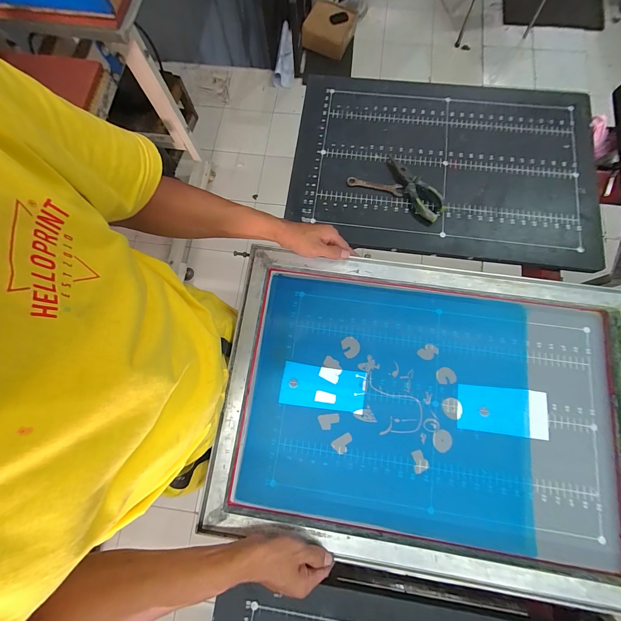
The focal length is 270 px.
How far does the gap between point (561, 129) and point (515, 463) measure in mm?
663

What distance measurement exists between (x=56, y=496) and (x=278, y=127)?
6.636ft

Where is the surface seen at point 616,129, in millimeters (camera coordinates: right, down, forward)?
(689, -408, 613)

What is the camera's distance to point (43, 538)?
0.544 ft

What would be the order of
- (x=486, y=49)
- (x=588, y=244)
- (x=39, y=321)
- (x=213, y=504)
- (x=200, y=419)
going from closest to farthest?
(x=39, y=321) < (x=200, y=419) < (x=213, y=504) < (x=588, y=244) < (x=486, y=49)

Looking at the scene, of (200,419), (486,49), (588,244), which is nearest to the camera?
(200,419)

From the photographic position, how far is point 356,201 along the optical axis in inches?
21.42

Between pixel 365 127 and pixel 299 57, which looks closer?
pixel 365 127

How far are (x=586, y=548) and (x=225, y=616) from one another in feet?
1.803

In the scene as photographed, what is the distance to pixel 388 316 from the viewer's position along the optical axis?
19.29 inches

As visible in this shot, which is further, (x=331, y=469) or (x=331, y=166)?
(x=331, y=166)

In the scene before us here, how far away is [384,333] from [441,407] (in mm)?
152

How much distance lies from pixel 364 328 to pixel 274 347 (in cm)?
16.4

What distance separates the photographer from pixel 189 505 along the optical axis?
1.265m

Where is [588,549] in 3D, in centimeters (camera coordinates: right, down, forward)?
(41.7, 35.8, 40.8)

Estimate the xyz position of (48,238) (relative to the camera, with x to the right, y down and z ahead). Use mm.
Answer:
(-168, -46, 174)

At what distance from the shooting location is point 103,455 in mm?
196

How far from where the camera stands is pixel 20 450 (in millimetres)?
147

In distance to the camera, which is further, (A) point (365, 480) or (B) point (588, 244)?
(B) point (588, 244)

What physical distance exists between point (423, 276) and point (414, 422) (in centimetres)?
24.8

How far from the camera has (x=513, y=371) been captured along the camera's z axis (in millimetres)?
462

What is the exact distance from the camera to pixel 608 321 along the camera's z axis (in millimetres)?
472

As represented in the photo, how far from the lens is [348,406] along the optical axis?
460 millimetres
